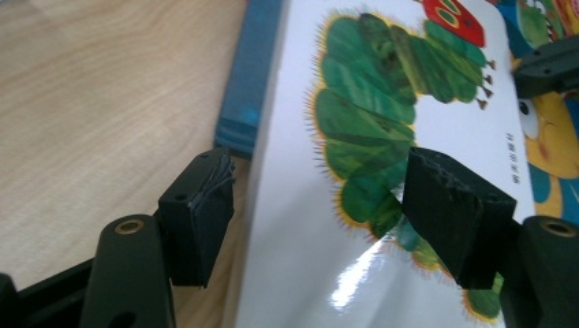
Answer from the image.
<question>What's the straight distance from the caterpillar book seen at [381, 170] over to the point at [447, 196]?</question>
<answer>0.9 inches</answer>
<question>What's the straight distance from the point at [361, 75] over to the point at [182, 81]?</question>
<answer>3.1 inches</answer>
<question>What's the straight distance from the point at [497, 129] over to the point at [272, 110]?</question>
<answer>4.5 inches</answer>
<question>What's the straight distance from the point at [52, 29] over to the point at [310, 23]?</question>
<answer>4.1 inches</answer>
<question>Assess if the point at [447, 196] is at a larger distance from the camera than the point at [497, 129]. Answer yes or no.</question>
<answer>no</answer>
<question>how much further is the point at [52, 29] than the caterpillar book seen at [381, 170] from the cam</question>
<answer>1.0 inches</answer>
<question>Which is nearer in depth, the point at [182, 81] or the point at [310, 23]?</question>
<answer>the point at [310, 23]</answer>
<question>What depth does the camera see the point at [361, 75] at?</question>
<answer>4.0 inches</answer>
